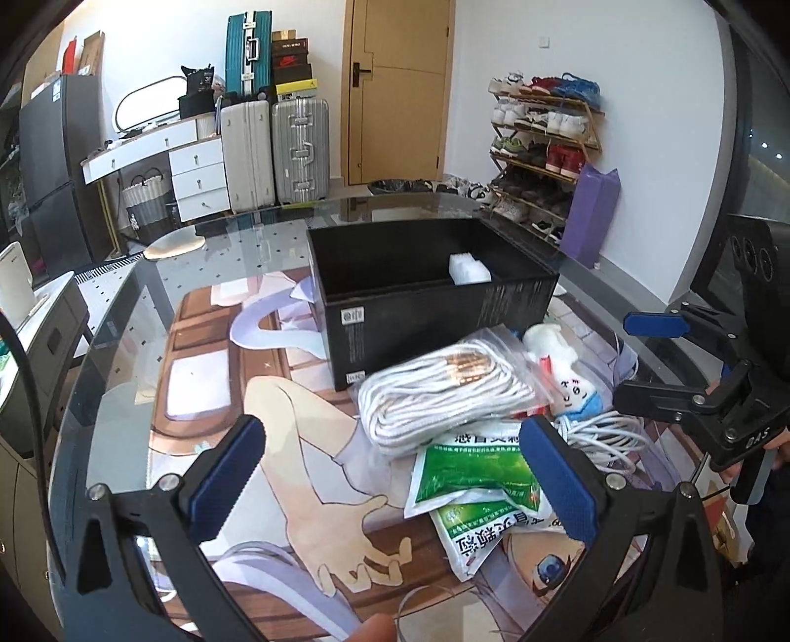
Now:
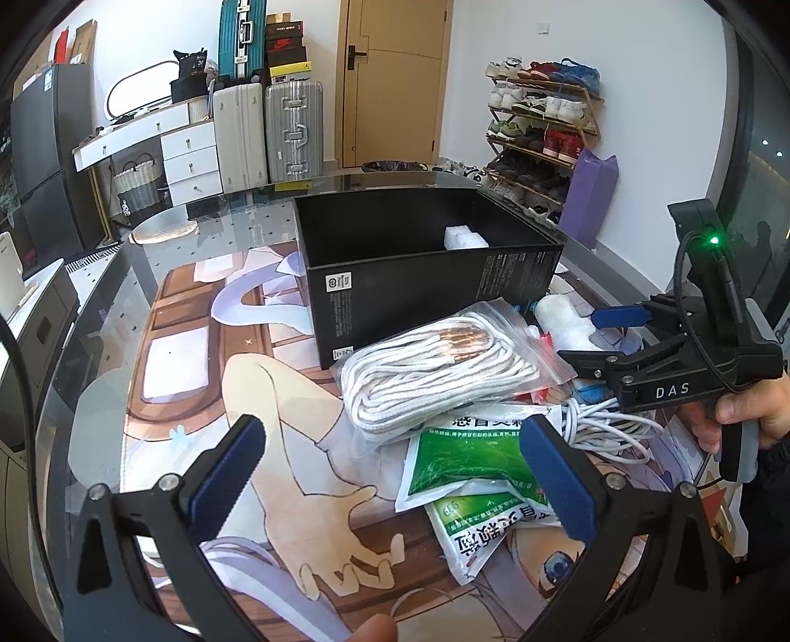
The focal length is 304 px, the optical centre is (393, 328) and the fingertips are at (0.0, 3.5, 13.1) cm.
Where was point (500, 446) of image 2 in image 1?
[496, 459]
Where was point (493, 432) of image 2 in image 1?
[491, 448]
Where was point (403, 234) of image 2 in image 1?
[409, 262]
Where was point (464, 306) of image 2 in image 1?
[468, 333]
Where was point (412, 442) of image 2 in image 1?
[419, 456]
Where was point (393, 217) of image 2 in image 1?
[400, 247]
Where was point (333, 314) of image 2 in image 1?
[347, 342]
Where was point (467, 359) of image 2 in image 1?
[471, 381]
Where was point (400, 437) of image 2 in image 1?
[410, 451]
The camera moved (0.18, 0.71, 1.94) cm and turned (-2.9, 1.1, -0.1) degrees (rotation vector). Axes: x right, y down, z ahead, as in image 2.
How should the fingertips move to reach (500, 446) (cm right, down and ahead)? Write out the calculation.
In image 1: (496, 459)
Lens distortion: too large to triangulate
Depth ≈ 12.8 cm
Right of the camera ≈ 5.0 cm
Down from the camera ≈ 5.5 cm
Offset = (right, down, depth) - fingertips = (5.0, 5.5, 12.8) - (0.0, 3.5, 13.1) = (5.0, 2.0, -0.3) cm
Would closing now pinch that exact spot? no
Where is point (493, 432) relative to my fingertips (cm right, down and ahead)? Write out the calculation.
In image 1: (491, 448)
Lens distortion: too large to triangulate
Depth ≈ 13.7 cm
Right of the camera ≈ 4.9 cm
Down from the camera ≈ 5.1 cm
Offset = (right, down, depth) - fingertips = (4.9, 5.1, 13.7) - (0.0, 3.5, 13.1) = (4.9, 1.6, 0.6) cm
Would closing now pinch that exact spot? maybe
